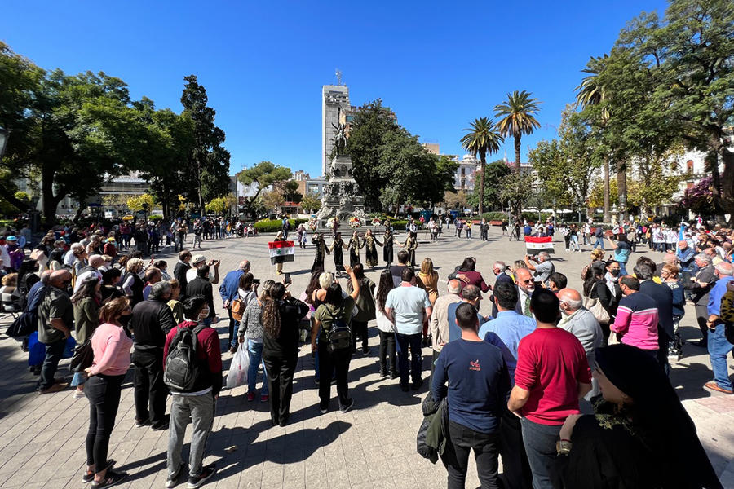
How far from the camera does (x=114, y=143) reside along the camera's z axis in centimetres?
2511

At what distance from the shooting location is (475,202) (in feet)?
241

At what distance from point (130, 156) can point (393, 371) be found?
29.2m

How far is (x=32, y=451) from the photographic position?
3.80 m

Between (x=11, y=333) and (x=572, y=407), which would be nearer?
(x=572, y=407)

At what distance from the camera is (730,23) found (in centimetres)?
1923

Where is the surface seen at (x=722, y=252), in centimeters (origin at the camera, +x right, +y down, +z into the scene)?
(990, 22, 965)

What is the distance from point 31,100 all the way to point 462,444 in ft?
115

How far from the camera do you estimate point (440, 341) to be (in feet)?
13.6

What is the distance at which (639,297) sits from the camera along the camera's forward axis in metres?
4.04

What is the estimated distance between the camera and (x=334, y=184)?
33.1m

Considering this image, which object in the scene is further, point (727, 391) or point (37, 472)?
point (727, 391)

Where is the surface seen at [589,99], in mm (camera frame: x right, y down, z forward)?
(24370, -15963, 37969)

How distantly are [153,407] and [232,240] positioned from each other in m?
24.7

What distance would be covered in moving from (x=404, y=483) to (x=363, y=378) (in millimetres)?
2168

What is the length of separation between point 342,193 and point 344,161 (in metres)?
3.37

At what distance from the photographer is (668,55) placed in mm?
21172

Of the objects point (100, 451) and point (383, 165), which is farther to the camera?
point (383, 165)

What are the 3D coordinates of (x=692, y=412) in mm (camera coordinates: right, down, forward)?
(3837, 1984, 4078)

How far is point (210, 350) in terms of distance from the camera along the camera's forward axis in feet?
10.5

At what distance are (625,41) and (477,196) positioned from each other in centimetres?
4927

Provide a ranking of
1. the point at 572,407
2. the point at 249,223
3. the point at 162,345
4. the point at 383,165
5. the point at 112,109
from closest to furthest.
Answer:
the point at 572,407 → the point at 162,345 → the point at 112,109 → the point at 249,223 → the point at 383,165

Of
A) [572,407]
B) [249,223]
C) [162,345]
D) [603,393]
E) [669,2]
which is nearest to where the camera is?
[603,393]
